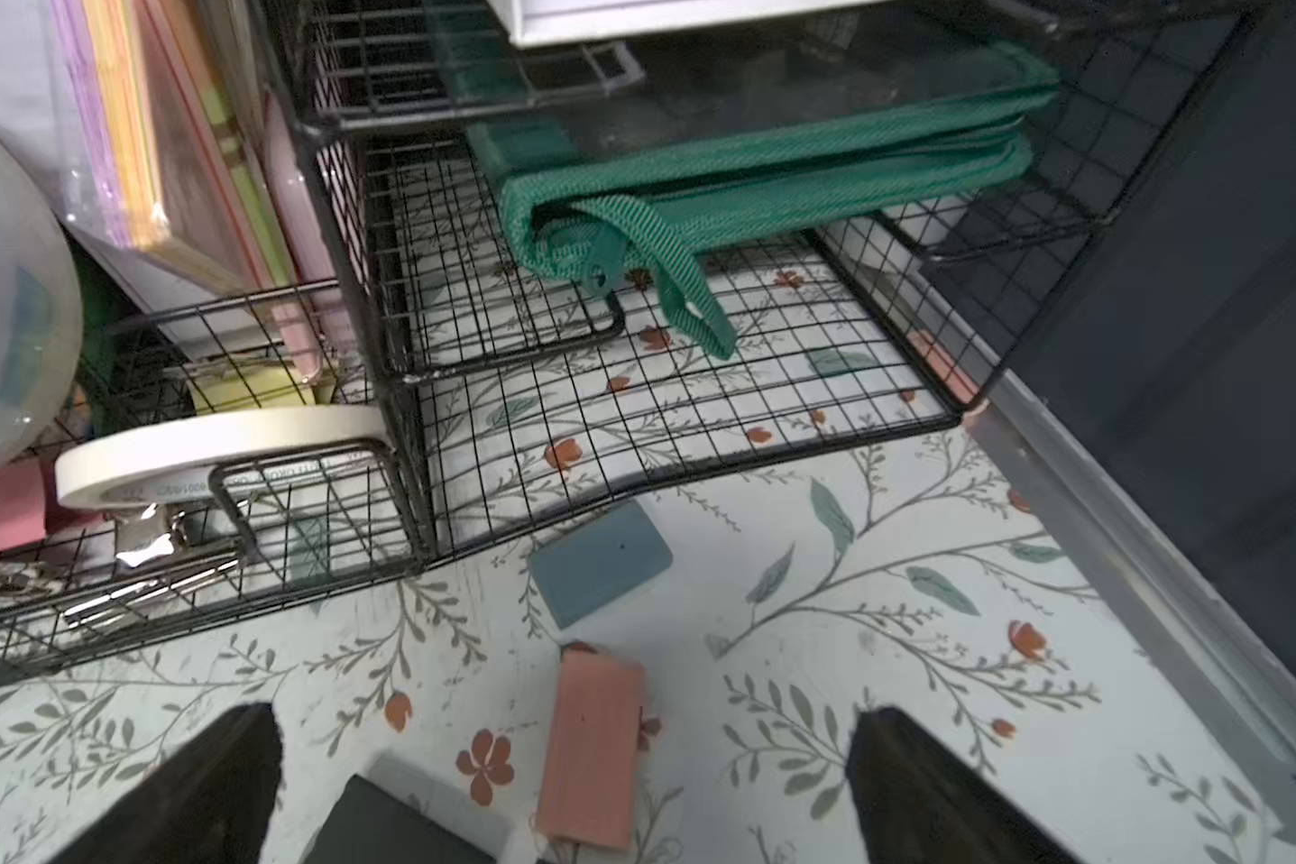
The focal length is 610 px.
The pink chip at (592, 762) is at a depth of 16.5 centimeters.
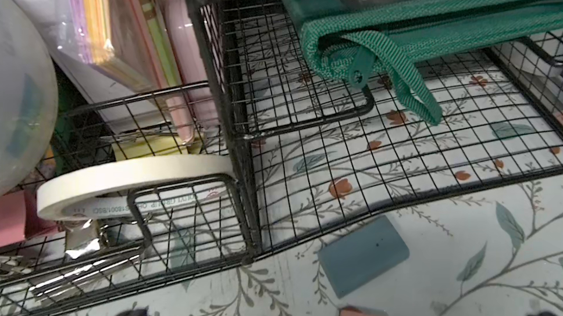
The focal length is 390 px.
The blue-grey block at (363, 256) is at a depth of 20.9 centimeters.
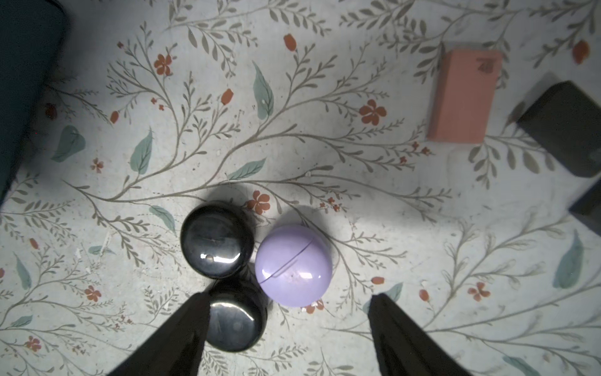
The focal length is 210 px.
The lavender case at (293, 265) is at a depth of 12.5 centimeters.
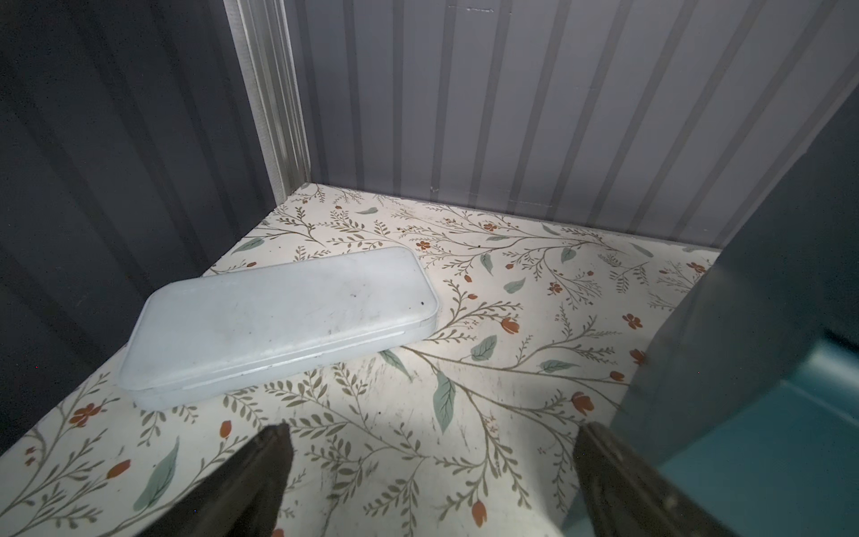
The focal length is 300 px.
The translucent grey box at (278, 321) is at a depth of 20.8 centimeters.
